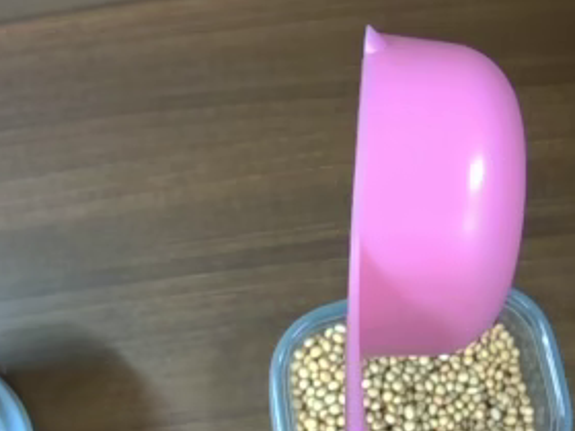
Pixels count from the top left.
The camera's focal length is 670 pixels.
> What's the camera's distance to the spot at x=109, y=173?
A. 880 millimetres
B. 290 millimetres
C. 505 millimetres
C
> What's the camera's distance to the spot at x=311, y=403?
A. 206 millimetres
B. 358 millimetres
B
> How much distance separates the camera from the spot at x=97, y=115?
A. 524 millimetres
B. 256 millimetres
A
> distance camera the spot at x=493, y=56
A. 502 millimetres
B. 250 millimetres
A
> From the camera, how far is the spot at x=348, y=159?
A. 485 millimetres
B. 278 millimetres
A
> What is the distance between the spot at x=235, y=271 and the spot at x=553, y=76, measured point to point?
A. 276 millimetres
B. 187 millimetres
A
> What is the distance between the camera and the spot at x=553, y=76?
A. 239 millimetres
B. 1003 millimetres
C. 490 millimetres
C
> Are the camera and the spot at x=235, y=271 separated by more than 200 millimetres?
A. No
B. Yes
B
